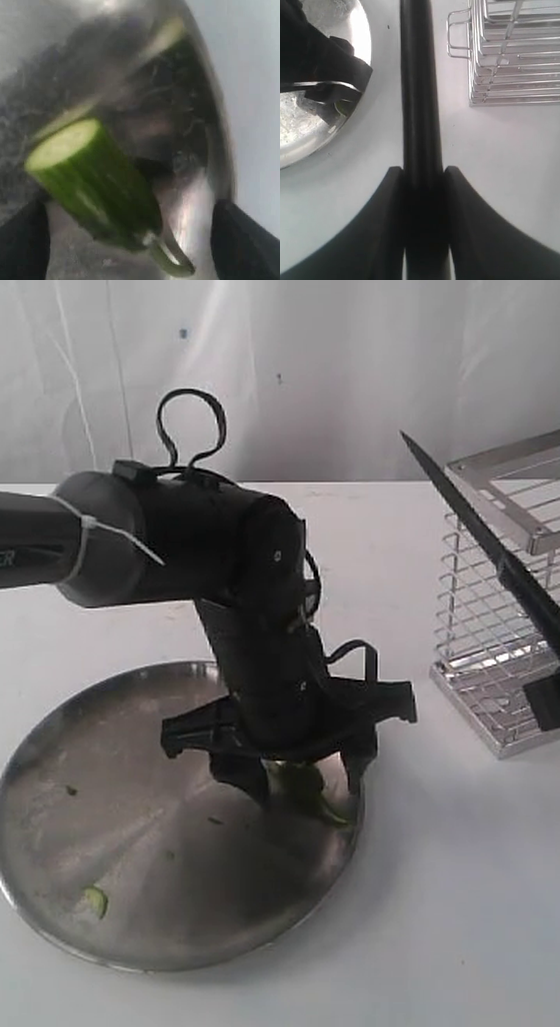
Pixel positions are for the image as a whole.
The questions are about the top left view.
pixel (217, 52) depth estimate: 13.6 centimetres.
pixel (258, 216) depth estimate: 16.4 centimetres.
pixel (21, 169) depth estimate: 11.2 centimetres.
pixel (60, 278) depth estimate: 12.6 centimetres.
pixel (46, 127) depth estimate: 11.2 centimetres.
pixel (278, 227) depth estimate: 17.0 centimetres.
